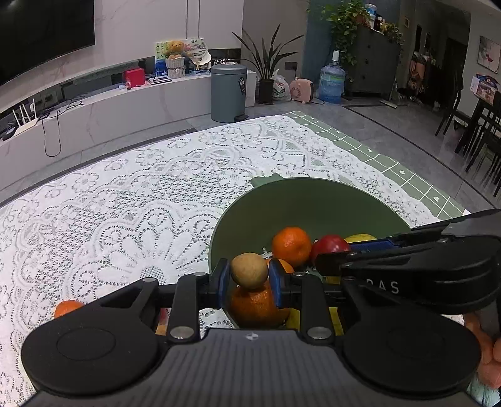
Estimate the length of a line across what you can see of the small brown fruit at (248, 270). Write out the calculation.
Actual span ≈ 2.5 cm
Edge pixels: (247, 289), (250, 252)
Span in pixels = sqrt((250 - 247)^2 + (289 - 252)^2) = 37 px
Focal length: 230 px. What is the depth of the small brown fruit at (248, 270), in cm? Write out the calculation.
Distance = focal length * actual span / span in pixels = 230 * 2.5 / 37 = 15.5 cm
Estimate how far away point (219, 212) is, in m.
0.32
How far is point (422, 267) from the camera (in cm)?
7.2
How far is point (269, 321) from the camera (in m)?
0.16
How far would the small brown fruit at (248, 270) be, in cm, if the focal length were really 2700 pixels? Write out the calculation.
Distance = focal length * actual span / span in pixels = 2700 * 2.5 / 37 = 182.4 cm
